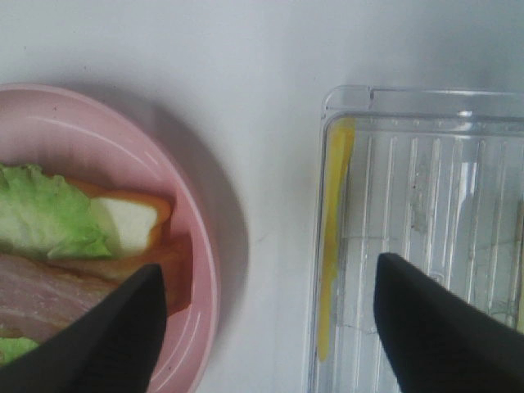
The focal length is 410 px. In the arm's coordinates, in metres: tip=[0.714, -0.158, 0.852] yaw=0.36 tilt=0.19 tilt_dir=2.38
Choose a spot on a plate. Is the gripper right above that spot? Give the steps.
Plate: at (57, 128)
Spot straight below the gripper: (274, 198)
Gap right in the picture ~ -0.123 m
Gap up in the picture ~ 0.036 m
Picture right, in the arm's axes = (cos(yaw), sin(yaw)) = (cos(0.36), sin(0.36)) = (0.936, 0.352)
Picture up, in the arm's axes = (-sin(yaw), cos(yaw)) = (-0.352, 0.936)
Move = gap right * picture right + gap up * picture up = -0.123 * (0.936, 0.352) + 0.036 * (-0.352, 0.936) = (-0.128, -0.010) m
New position = tip + move = (0.714, -0.158) + (-0.128, -0.010) = (0.586, -0.168) m
Distance to move = sqrt((-0.128)**2 + (-0.010)**2) = 0.128 m
Lined up (within 0.02 m)? 0.128 >= 0.02, so no
